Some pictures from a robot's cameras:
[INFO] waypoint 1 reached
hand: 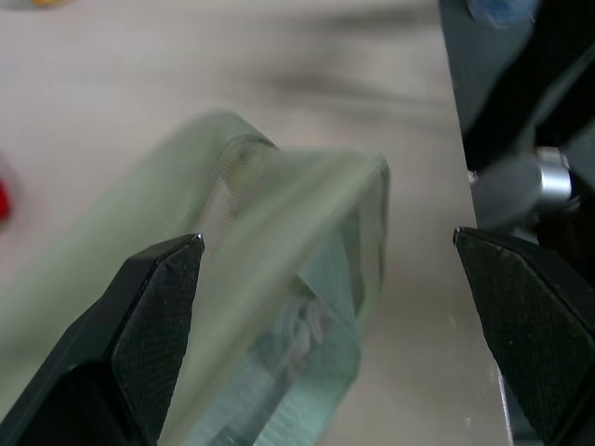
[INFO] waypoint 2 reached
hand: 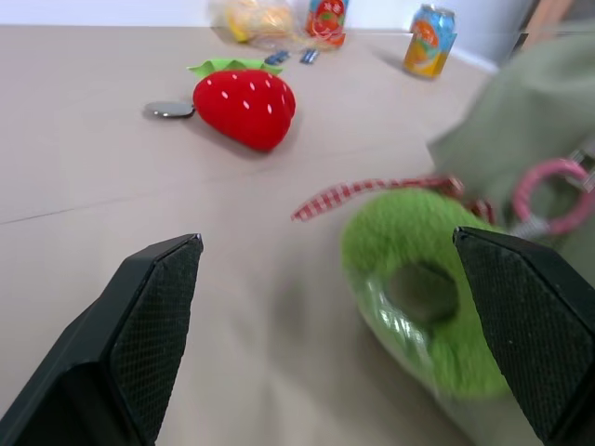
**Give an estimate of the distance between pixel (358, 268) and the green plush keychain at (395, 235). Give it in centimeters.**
2.1

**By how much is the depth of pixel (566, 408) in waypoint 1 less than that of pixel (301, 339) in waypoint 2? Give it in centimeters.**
12.8

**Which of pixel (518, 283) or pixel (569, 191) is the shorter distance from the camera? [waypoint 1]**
pixel (518, 283)

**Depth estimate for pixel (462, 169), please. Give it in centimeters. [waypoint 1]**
30.8

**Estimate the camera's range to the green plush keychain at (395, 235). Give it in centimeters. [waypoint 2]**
13.2

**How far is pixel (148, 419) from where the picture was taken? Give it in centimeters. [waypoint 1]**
6.6

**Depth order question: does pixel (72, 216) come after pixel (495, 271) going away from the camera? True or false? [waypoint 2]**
True.

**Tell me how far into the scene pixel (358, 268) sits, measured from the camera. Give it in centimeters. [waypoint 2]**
14.4

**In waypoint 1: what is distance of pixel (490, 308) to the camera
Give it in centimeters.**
8.6

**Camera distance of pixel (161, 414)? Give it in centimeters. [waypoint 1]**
7.0

